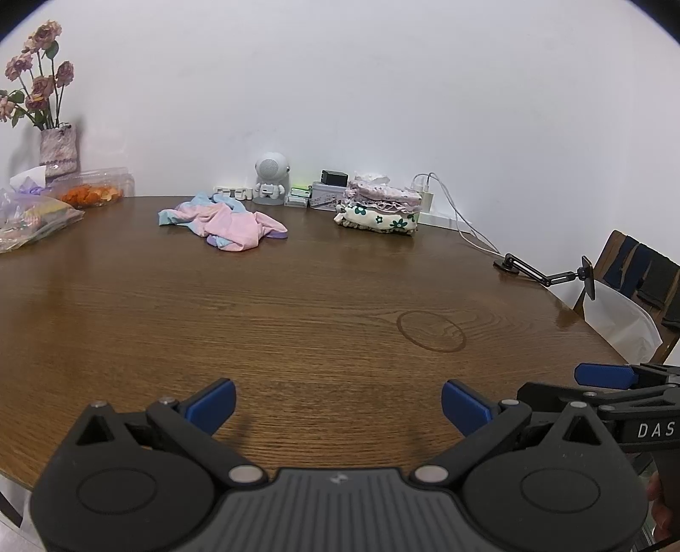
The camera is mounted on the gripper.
**Range to the spot at pixel <452, 191> in m?**
0.817 m

**Using depth, how far is the spot at pixel <196, 319> from the spot at pixel <206, 247> in m?**
0.200 m

**From where the camera stands, is the spot at pixel <196, 319> or the spot at pixel <206, 247> closer?**
the spot at pixel <196, 319>

